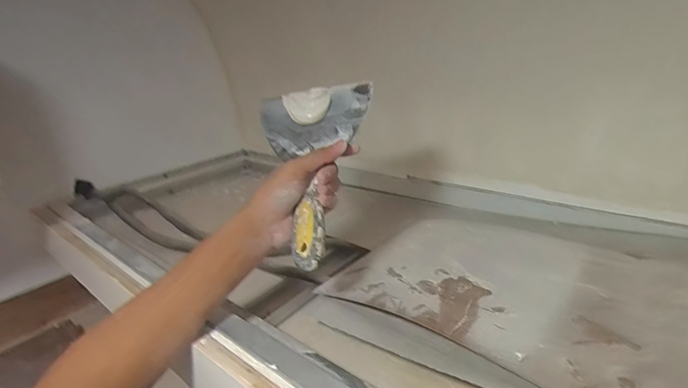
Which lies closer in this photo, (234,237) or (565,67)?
(234,237)

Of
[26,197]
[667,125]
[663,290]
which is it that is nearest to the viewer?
[663,290]

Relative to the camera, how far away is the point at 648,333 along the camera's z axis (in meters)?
0.361

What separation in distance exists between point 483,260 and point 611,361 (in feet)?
0.590

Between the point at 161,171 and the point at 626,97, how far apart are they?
835 millimetres

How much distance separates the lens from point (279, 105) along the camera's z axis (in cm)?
46.1

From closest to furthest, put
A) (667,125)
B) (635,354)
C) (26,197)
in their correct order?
(635,354), (667,125), (26,197)

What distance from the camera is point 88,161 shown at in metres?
0.661

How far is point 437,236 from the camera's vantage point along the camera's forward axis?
58.4 cm

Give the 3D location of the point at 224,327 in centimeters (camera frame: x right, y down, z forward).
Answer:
(-12.3, 13.7, 39.5)

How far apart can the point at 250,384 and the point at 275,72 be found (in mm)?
849

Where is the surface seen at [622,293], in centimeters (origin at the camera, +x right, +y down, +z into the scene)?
(30.0, 10.8, 41.4)

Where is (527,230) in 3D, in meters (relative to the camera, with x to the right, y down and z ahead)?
(0.272, 0.055, 0.569)

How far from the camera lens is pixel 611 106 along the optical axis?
1.778ft

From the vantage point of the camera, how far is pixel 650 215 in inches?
21.39

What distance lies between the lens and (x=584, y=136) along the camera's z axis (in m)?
0.567

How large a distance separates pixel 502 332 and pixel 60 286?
75.0cm

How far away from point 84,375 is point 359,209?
19.10 inches

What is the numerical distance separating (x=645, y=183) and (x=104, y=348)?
68.1cm

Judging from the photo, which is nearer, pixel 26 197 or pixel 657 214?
pixel 657 214

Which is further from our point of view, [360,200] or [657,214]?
[360,200]

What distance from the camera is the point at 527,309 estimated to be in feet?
1.304

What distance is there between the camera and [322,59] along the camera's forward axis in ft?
3.758
